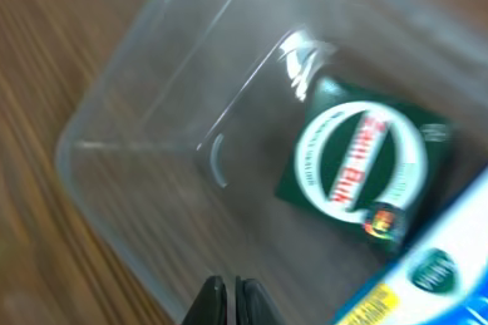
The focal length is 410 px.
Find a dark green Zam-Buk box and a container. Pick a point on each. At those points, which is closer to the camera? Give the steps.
Dark green Zam-Buk box: at (374, 141), depth ≈ 18.6 cm
Container: at (271, 15), depth ≈ 23.9 cm
Comparison: 18.6 < 23.9
Closer: dark green Zam-Buk box
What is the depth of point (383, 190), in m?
0.184
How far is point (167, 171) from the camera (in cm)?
26.0
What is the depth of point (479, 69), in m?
0.200
